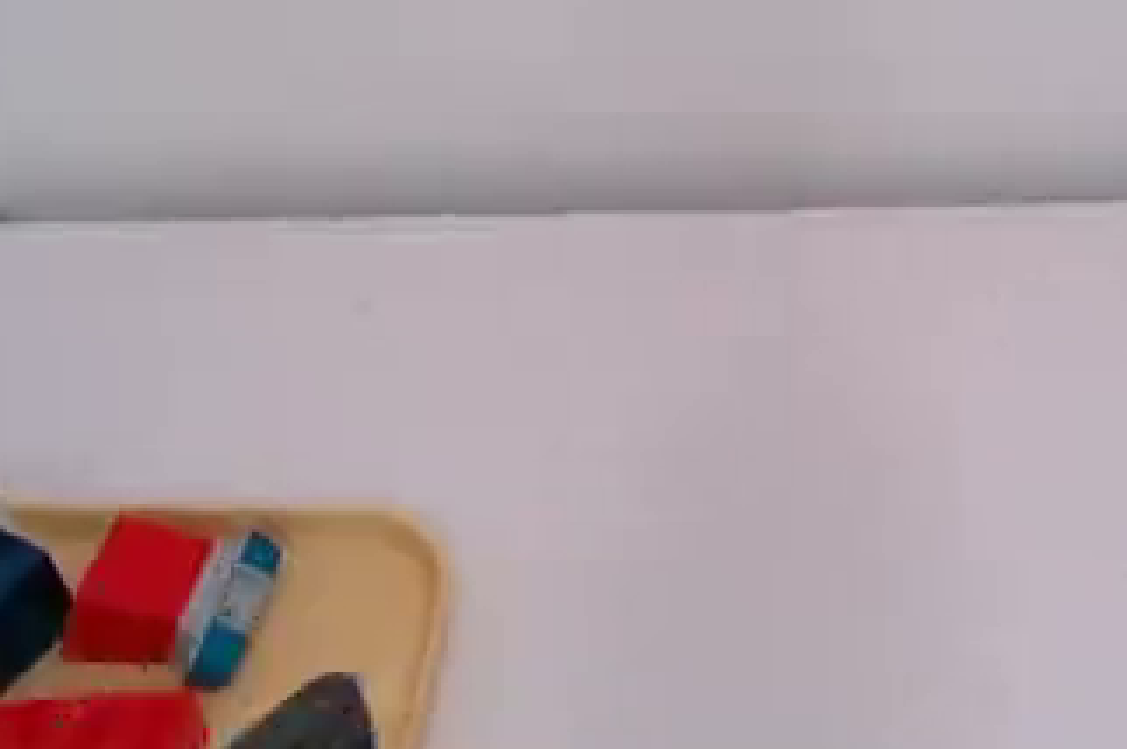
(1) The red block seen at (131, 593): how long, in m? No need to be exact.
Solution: around 0.04 m
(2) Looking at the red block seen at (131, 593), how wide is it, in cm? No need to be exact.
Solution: around 3 cm
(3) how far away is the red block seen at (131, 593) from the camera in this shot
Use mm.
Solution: around 385 mm
